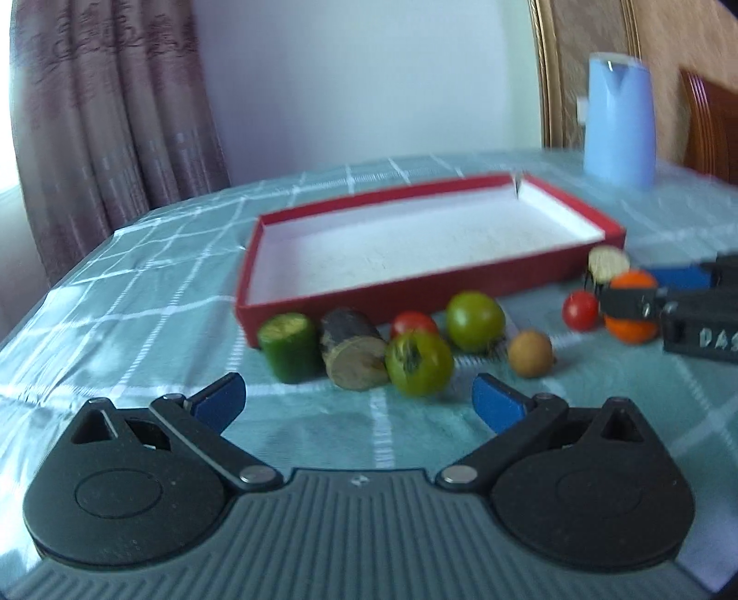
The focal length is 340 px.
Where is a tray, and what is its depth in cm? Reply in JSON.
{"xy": [383, 253], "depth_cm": 31.3}
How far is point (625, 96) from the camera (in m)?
0.368
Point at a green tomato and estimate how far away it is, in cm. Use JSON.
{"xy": [475, 319], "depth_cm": 18.1}
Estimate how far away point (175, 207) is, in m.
0.658
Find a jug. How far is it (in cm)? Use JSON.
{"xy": [621, 119], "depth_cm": 39.7}
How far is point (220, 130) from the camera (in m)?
1.218
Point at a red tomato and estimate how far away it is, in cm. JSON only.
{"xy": [580, 313], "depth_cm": 18.3}
